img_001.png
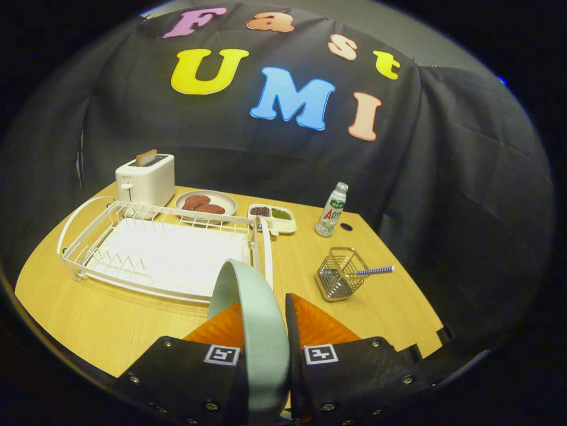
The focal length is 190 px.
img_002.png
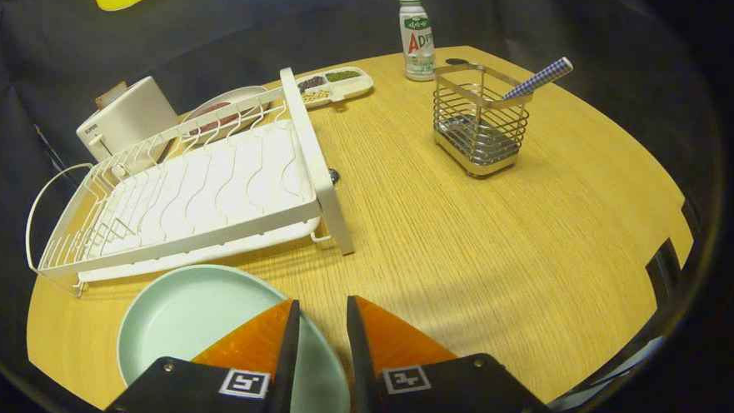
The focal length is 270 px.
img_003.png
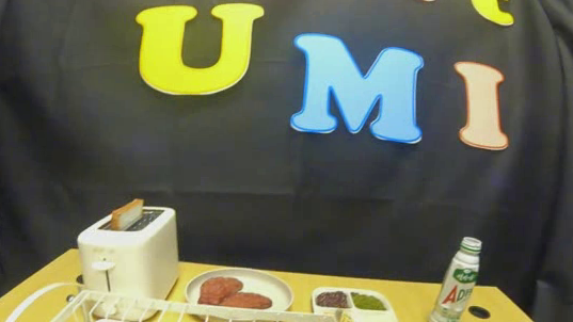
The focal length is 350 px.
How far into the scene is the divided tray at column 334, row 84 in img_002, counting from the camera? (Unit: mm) 471
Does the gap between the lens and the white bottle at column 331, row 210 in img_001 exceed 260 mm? yes
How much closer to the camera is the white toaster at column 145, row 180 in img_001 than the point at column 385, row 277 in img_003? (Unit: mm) 505
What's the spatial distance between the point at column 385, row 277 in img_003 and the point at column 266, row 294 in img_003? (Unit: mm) 433
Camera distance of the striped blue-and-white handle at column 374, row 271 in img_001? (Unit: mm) 316
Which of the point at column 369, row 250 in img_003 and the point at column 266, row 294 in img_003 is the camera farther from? point at column 369, row 250 in img_003
